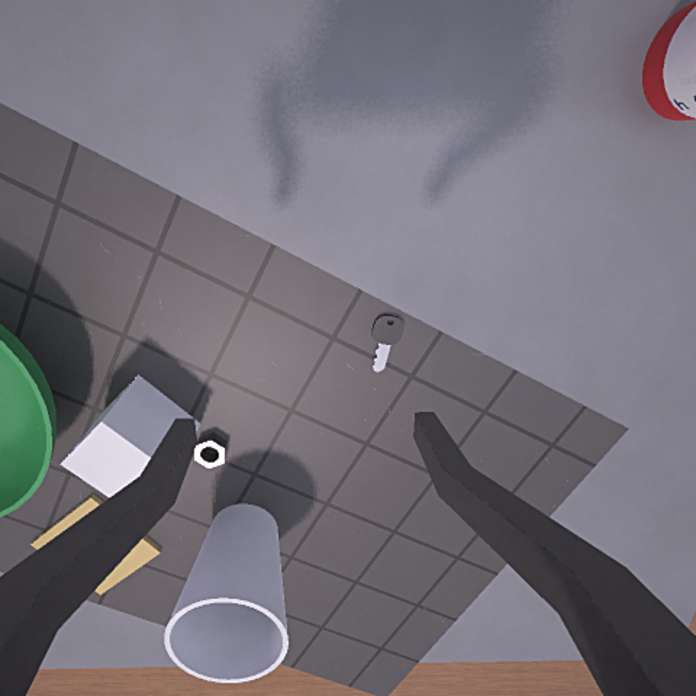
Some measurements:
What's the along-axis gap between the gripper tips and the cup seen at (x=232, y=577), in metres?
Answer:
Looks like 0.064 m.
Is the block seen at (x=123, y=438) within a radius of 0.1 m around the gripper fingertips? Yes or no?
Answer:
No
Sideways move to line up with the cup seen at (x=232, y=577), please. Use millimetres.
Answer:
41 mm left, approximately.
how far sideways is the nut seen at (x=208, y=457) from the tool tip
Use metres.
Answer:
Probably 0.065 m left.
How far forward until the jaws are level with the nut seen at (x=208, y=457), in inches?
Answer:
Still 5.1 in.
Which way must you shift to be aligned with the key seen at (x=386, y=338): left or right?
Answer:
right
